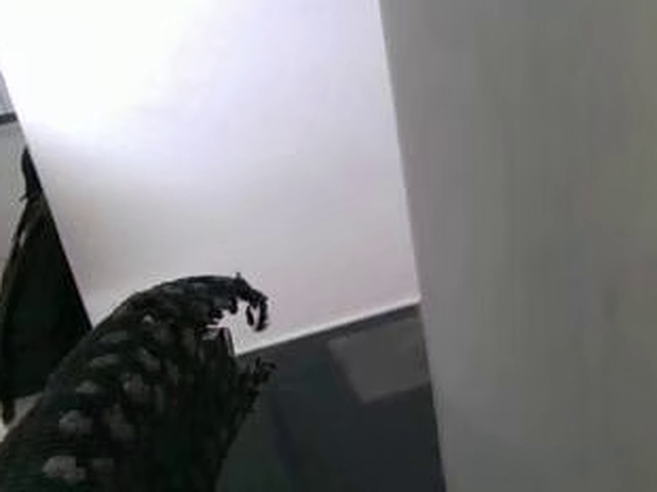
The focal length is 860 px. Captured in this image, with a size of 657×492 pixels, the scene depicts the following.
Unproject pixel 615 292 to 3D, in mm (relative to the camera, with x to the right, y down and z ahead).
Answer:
(23, 4, 65)

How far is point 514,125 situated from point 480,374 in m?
0.023

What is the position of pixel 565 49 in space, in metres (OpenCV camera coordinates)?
(0.017, -0.014, 0.059)

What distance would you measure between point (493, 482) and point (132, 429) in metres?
0.033

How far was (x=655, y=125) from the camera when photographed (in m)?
0.060

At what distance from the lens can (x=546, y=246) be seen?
0.216 feet

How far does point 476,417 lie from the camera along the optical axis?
0.253 feet

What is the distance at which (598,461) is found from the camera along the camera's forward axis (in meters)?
0.072

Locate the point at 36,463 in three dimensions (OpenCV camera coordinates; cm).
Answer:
(-2.1, 1.6, 6.7)

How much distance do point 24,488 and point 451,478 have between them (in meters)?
0.041

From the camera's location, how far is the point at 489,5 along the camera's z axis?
0.199 ft

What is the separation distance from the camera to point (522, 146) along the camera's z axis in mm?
64

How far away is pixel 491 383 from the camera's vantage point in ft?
0.244

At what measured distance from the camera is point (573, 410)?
0.071 metres

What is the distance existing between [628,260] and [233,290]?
1.90 inches

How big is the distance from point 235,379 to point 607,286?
44mm

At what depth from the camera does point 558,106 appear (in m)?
0.061
